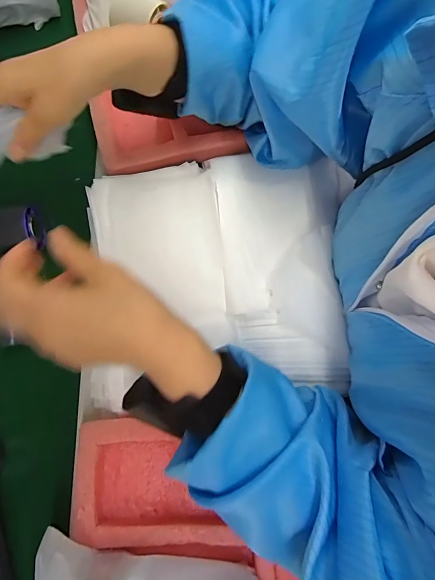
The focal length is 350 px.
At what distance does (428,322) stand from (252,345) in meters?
0.17

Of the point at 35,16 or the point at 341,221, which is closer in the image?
the point at 341,221

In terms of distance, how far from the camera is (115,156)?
392mm

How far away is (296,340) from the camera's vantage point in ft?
1.15

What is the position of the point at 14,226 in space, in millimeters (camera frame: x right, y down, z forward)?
(-228, -72, 379)

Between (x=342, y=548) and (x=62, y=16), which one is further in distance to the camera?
(x=62, y=16)

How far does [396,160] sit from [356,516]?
0.781ft

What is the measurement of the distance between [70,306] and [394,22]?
268 millimetres

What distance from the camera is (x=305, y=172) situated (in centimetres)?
38.7

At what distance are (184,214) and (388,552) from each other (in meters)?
0.31

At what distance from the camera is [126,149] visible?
0.40 m

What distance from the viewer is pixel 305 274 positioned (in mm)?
359

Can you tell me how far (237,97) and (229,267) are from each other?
0.17m

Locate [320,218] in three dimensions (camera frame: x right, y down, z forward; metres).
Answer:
(0.110, -0.078, 0.382)

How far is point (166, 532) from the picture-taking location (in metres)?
0.31

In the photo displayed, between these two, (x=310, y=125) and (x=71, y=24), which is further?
(x=71, y=24)

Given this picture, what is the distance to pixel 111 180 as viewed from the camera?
1.270ft

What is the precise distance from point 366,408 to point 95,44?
0.36 m

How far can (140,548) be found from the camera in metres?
0.31

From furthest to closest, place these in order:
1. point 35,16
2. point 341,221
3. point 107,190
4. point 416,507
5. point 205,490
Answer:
point 35,16 > point 107,190 > point 341,221 > point 205,490 > point 416,507

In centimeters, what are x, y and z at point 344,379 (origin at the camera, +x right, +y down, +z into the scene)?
(12.3, 8.6, 35.6)

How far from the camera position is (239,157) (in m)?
0.39

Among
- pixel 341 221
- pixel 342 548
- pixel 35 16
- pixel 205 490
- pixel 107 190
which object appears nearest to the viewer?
pixel 342 548
